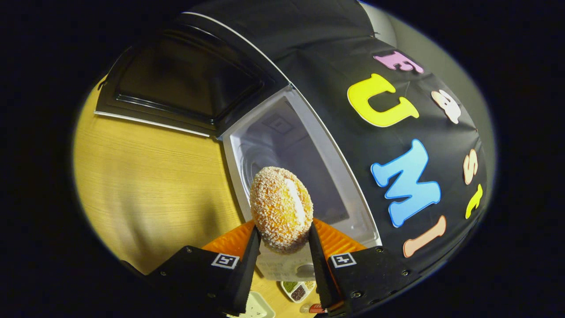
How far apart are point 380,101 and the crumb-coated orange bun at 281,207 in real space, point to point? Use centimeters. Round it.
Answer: 68 cm
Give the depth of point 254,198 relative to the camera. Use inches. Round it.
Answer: 4 in
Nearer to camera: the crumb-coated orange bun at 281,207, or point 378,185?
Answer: the crumb-coated orange bun at 281,207
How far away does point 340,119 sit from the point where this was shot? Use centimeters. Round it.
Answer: 56 cm
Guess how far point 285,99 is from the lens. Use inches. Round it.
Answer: 11 in
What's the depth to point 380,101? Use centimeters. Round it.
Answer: 47 cm
